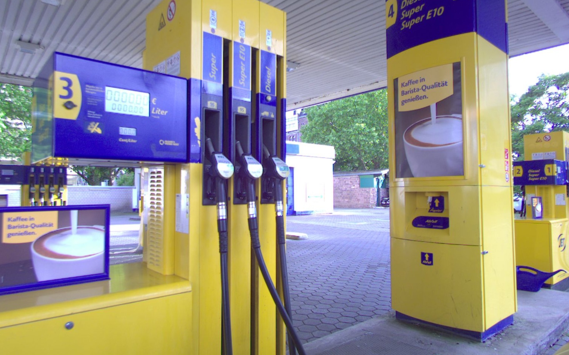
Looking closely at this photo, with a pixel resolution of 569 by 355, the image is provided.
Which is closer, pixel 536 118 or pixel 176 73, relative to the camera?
pixel 176 73

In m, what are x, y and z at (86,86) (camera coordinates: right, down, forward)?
(-0.64, -0.28, 1.16)

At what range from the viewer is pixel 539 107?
2443cm

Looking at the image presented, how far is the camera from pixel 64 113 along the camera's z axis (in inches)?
49.7

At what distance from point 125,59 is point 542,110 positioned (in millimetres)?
28616

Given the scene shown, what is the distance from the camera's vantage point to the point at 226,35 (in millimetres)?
1444

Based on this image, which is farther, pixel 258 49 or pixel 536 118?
pixel 536 118

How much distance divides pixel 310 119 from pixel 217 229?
3285 cm

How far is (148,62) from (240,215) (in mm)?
9346

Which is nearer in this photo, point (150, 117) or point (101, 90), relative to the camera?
point (101, 90)

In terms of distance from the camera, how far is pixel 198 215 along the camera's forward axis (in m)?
21.2

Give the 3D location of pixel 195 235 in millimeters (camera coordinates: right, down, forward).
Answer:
(-2886, 1800, 11934)

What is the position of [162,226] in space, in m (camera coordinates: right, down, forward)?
(-2.75, 1.05, 8.22)

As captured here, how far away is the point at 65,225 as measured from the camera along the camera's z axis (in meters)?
7.24

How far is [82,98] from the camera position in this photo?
131cm

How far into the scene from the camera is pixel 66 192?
7195 millimetres

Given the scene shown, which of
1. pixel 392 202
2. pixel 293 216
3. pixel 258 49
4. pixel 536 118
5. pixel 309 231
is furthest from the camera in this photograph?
pixel 536 118

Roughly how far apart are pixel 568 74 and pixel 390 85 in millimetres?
25230

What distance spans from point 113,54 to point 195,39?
19.1 inches

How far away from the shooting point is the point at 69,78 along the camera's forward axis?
128cm

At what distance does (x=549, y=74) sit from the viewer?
77.9 feet

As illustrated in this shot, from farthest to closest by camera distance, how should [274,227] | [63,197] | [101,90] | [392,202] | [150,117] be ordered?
[274,227], [63,197], [392,202], [150,117], [101,90]

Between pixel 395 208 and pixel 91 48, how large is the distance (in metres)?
3.28
